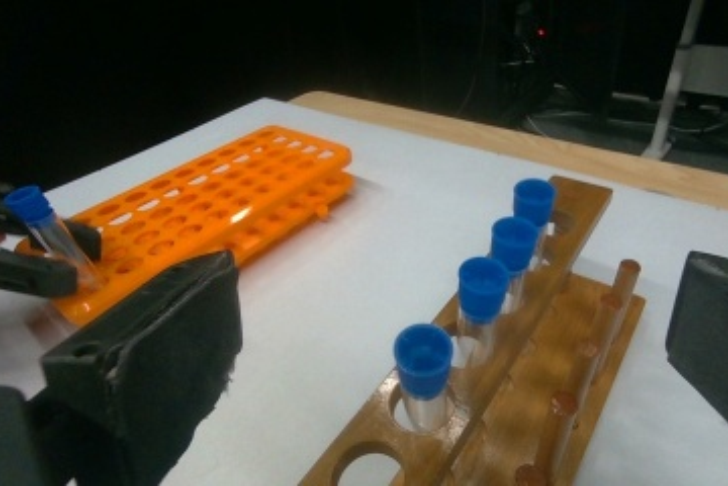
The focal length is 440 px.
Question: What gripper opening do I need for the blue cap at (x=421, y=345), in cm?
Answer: 1.4 centimeters.

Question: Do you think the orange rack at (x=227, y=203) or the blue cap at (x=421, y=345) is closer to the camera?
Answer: The blue cap.

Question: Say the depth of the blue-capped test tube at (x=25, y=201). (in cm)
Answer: 22.9 centimeters.

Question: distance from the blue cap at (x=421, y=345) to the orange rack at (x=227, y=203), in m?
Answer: 0.268 meters.

